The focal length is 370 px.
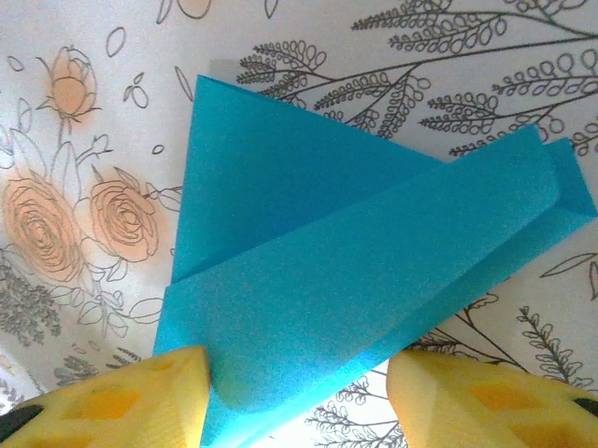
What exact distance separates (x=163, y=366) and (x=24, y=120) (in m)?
0.089

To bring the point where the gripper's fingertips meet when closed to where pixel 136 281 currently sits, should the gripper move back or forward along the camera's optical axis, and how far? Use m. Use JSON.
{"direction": "forward", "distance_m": 0.023}

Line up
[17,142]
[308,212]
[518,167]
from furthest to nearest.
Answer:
[17,142] > [308,212] > [518,167]

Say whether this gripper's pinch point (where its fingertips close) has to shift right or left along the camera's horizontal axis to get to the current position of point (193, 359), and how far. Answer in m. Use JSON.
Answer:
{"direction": "left", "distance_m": 0.026}

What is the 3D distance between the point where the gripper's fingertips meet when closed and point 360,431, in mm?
29

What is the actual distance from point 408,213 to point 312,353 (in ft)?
0.128

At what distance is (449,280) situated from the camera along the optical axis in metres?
0.066

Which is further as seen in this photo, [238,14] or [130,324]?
[130,324]

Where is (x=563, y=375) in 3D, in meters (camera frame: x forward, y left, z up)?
(0.075, -0.055, -0.032)

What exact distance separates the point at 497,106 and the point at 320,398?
0.247 ft

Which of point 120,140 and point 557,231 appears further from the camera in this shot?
point 120,140

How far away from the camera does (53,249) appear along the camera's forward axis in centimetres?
12.7

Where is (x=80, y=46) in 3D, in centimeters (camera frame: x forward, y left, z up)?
(9.4, 5.7, 4.6)

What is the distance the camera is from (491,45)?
6.1cm

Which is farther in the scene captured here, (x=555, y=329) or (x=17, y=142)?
(x=17, y=142)

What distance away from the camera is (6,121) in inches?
4.50

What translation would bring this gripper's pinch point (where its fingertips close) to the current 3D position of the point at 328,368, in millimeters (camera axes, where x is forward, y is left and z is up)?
(-11, -5, 3)

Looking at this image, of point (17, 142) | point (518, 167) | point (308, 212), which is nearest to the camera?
point (518, 167)

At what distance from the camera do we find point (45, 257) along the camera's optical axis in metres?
0.131

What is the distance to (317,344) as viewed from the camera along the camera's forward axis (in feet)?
0.271

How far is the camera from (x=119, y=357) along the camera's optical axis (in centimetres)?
13.4

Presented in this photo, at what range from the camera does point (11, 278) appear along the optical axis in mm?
144

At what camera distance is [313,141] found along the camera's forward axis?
0.253ft

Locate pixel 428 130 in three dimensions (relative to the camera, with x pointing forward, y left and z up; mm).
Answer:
(70, -24, 18)

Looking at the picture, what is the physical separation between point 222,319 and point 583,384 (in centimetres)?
8.2

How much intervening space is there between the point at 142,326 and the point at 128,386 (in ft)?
0.183

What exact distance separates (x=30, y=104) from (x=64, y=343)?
93 mm
